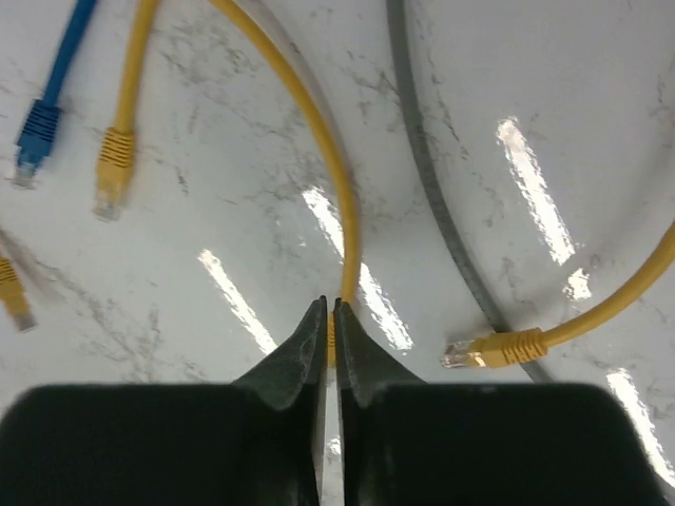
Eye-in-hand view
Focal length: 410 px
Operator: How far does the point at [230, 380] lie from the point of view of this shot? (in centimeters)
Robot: 23.4 centimeters
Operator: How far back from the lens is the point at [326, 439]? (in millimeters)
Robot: 112 millimeters
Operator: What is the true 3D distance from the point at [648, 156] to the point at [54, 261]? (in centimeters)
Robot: 28.3 centimeters
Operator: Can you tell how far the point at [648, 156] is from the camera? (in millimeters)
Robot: 137 millimeters
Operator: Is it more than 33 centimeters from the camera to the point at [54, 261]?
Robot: No
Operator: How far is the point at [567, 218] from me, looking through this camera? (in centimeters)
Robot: 15.1 centimeters
